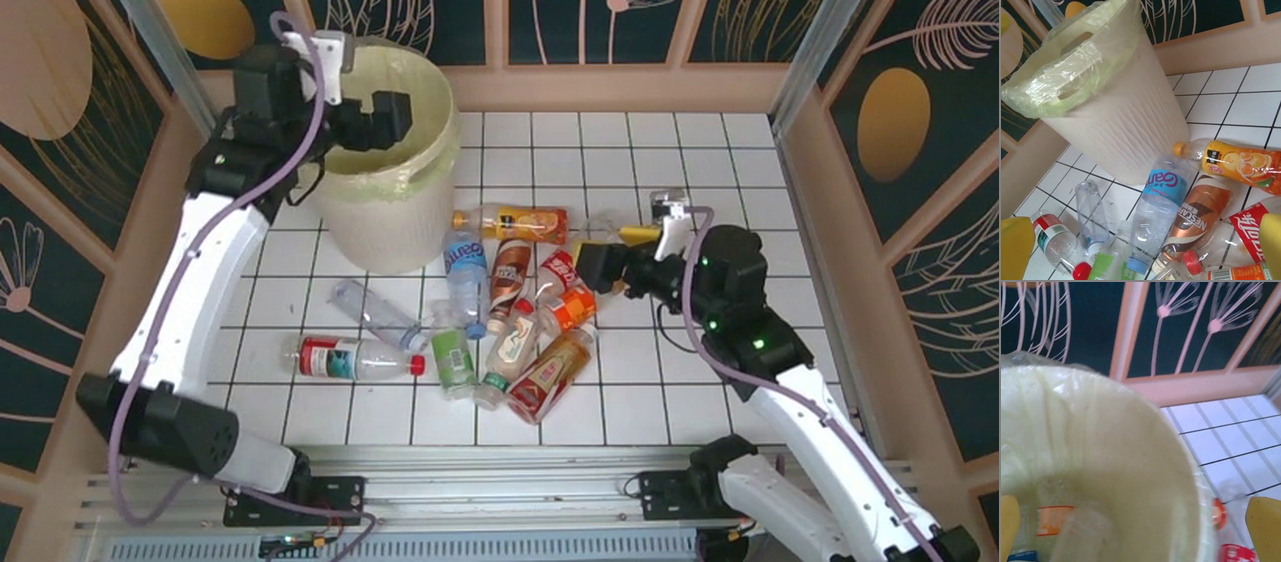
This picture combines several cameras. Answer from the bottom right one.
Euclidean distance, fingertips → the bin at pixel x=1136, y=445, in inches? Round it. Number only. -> 7
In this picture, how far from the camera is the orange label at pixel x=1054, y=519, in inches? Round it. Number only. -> 14
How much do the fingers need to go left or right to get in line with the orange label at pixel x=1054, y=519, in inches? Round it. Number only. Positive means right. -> -5
